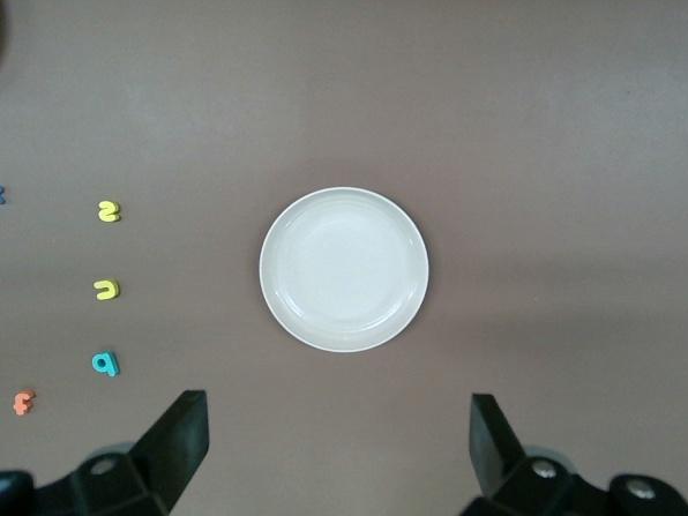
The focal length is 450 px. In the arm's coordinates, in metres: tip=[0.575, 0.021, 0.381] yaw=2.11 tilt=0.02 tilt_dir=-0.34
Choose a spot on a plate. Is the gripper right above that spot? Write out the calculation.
Plate: at (344, 259)
Where the gripper would land: (364, 250)
Error right in the picture ≈ -0.025 m
Error up in the picture ≈ -0.010 m
Picture right, in the arm's axes = (cos(yaw), sin(yaw)) = (cos(2.11), sin(2.11)) = (-0.513, 0.858)
Picture up, in the arm's axes = (-sin(yaw), cos(yaw)) = (-0.858, -0.513)
Move = error right * picture right + error up * picture up = -0.025 * (-0.513, 0.858) + (-0.010) * (-0.858, -0.513) = (0.021, -0.016) m
Goal = tip + move = (0.575, 0.021) + (0.021, -0.016) = (0.596, 0.005) m
Length of the move = sqrt(0.021^2 + (-0.016)^2) = 0.026 m
Lined up (within 0.02 m)? 0.026 >= 0.02, so no
